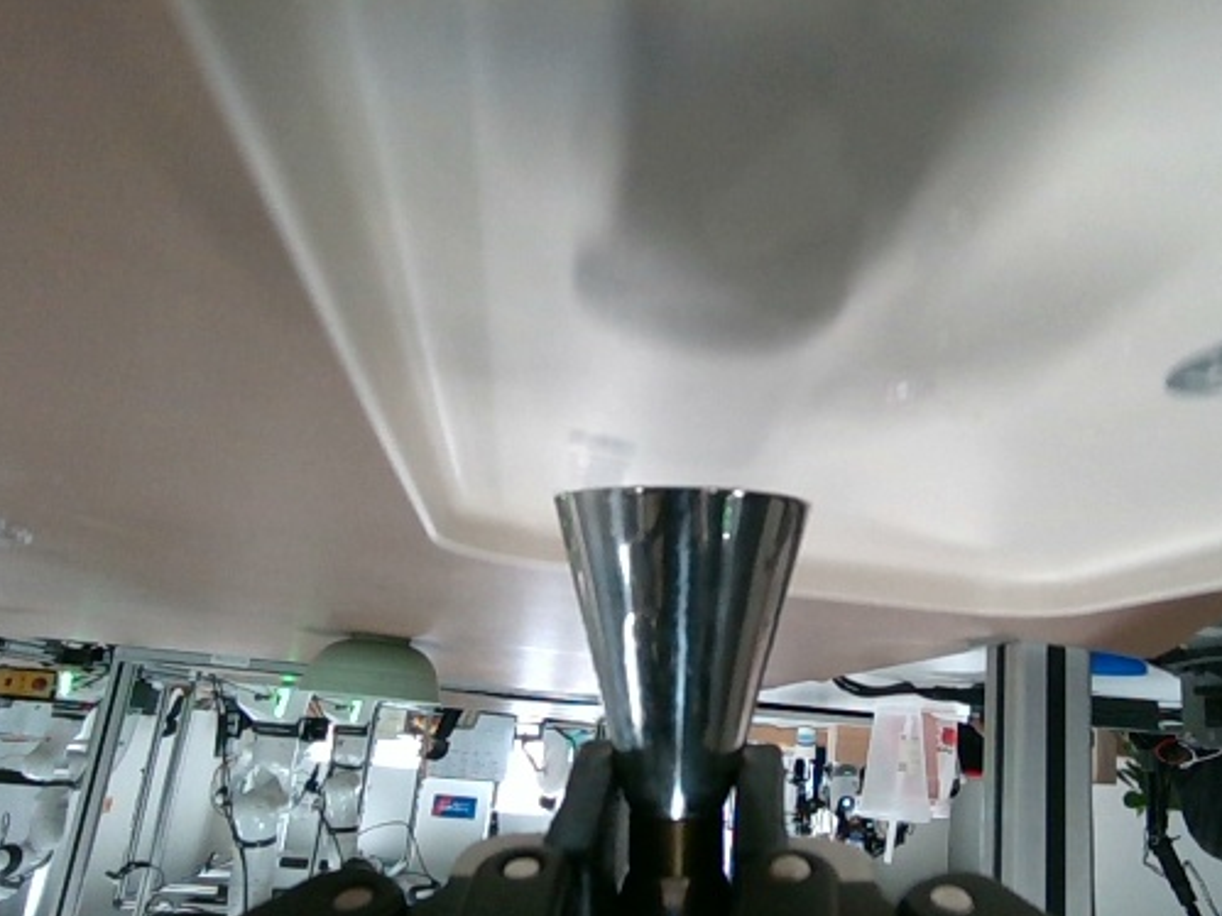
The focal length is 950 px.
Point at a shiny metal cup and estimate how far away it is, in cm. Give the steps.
Location: (677, 569)
Endpoints: (680, 491), (680, 819)
Span in pixels = 819 - 491 = 328 px
Real span: about 4.7 cm
Distance from the camera = focal length * real span / span in pixels = 950 * 4.7 / 328 = 13.6 cm
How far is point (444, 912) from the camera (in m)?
0.116
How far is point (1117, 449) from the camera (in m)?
0.202
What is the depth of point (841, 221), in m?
0.124
